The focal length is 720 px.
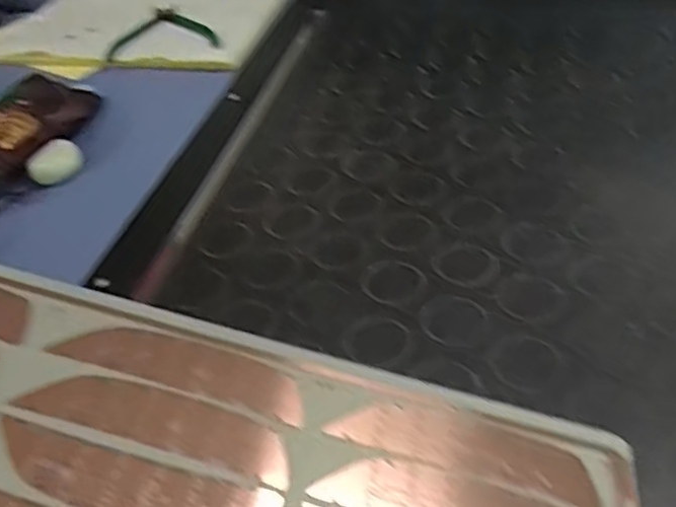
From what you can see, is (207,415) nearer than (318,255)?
Yes

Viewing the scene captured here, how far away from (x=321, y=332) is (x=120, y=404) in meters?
0.151

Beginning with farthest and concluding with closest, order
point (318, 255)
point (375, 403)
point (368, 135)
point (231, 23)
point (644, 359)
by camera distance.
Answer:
point (231, 23)
point (368, 135)
point (318, 255)
point (644, 359)
point (375, 403)

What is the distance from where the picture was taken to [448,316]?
46.7cm

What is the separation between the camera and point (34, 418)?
32.9 cm

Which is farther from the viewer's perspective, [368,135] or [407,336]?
[368,135]

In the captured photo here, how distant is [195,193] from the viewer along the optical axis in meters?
0.585

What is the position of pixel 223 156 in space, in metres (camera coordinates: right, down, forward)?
(-0.099, -0.084, 0.620)

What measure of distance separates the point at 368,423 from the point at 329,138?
329 millimetres

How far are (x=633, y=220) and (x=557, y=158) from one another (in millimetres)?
90

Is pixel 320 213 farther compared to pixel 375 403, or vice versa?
pixel 320 213

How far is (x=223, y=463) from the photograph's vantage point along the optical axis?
12.97 inches

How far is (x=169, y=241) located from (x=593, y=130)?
0.360m

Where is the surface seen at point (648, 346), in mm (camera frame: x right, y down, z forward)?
(182, 55, 436)

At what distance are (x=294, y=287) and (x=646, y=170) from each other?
289 mm

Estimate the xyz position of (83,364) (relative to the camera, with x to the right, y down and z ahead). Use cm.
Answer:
(-12.8, 5.6, 35.6)

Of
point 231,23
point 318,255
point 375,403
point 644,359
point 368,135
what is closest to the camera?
point 375,403

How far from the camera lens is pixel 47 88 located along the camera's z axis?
0.731 m

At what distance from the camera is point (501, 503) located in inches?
13.54

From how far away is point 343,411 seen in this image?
0.363 m

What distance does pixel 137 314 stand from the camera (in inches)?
15.22

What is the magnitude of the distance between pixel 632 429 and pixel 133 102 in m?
0.531

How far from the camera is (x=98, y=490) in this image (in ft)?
1.017
